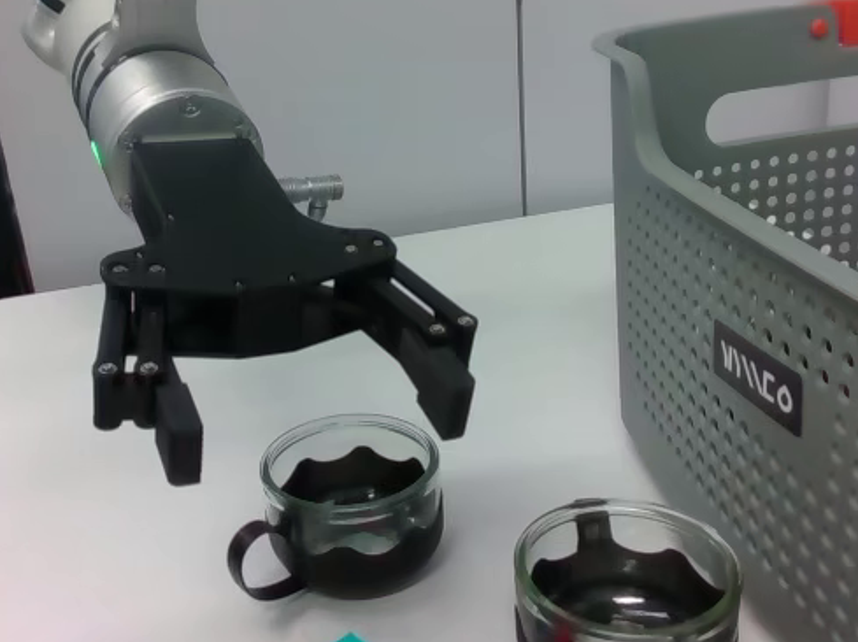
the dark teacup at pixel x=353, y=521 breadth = 6.9 centimeters
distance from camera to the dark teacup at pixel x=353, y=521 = 40.5 centimeters
